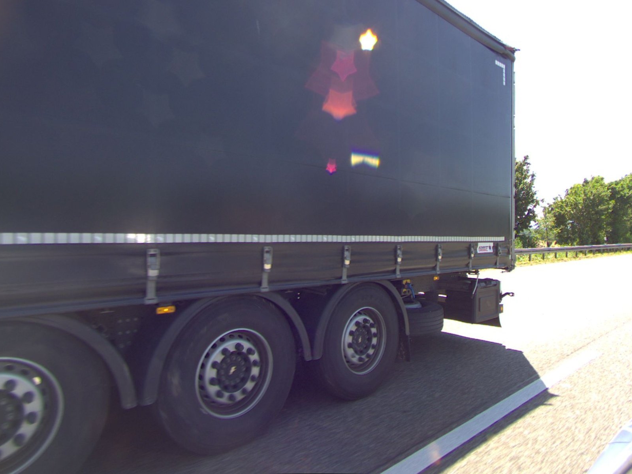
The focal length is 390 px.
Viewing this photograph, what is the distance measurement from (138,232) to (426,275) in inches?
128

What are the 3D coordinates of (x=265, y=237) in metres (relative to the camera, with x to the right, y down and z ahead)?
(-0.34, 0.00, 2.65)

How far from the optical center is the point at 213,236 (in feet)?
7.98

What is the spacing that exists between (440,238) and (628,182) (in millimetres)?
54757

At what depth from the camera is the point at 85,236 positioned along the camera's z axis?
1979 millimetres

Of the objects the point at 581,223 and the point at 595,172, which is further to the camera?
the point at 595,172

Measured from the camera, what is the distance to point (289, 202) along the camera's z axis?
2.91 metres

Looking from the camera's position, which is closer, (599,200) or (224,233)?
(224,233)

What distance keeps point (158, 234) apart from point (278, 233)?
811 millimetres

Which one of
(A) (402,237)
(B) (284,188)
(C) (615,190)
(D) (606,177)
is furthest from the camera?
(D) (606,177)

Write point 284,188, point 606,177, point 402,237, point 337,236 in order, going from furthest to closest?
point 606,177
point 402,237
point 337,236
point 284,188

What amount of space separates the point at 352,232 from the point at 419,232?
3.08 feet

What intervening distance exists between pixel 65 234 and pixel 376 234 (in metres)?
2.29

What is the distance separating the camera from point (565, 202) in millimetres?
39286

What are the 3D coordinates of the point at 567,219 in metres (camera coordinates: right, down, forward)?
(27.09, -1.86, 41.93)

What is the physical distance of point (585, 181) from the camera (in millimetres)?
40114

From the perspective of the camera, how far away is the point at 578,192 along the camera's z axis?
42.7 meters

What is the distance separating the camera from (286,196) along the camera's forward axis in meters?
2.89

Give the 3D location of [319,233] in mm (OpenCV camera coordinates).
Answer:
(26, -27, 2969)

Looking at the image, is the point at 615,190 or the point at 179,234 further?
the point at 615,190

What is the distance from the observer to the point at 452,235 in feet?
14.2

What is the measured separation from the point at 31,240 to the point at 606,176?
5749 centimetres

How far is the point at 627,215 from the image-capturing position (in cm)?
4694
